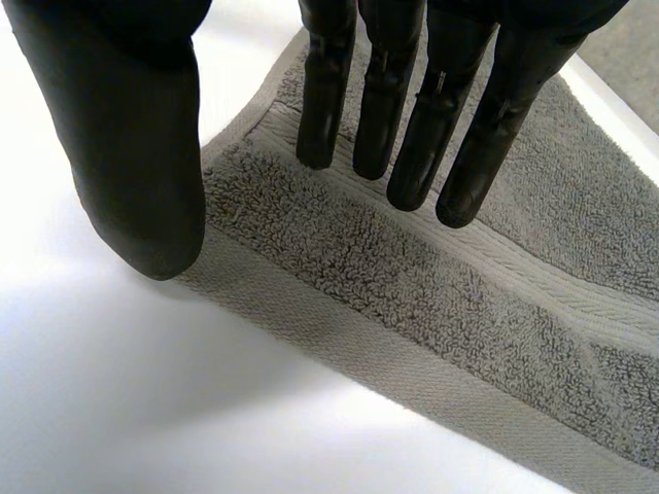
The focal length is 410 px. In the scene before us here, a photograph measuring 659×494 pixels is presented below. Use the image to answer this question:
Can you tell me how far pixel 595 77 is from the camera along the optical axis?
2.308ft

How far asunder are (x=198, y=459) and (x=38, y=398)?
4.3cm

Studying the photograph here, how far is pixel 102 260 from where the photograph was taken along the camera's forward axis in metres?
0.123

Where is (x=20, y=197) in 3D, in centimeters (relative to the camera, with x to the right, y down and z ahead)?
(-9.4, -1.4, 12.4)

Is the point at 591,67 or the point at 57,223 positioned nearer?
the point at 57,223

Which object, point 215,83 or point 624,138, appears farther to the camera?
point 624,138

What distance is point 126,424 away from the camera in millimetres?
105

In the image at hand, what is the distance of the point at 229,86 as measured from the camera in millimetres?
173

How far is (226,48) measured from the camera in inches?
7.27

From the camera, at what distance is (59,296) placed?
114mm

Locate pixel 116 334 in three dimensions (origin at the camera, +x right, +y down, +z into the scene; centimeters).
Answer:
(-5.9, 2.6, 11.4)

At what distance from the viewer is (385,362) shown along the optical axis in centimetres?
13.6

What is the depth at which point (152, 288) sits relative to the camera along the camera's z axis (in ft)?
0.404

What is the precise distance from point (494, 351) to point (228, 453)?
101 millimetres

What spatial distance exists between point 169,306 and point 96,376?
2.6 centimetres

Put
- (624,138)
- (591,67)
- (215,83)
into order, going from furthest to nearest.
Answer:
(591,67)
(624,138)
(215,83)

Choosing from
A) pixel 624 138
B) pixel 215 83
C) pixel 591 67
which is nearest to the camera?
pixel 215 83

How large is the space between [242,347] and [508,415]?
0.095m

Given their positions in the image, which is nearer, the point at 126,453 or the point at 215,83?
the point at 126,453

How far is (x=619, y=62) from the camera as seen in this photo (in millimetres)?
690

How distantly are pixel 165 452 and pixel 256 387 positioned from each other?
2.9 centimetres

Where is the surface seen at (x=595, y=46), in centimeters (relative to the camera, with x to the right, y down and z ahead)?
(48.5, -35.4, 72.3)

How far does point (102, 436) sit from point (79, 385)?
15 mm
